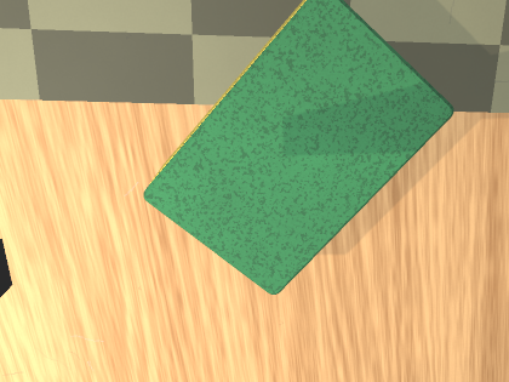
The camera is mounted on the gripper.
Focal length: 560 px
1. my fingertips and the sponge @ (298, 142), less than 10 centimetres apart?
yep
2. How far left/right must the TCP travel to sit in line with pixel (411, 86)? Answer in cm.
4.2 centimetres right
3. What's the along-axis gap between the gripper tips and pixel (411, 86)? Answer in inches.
2.9 inches
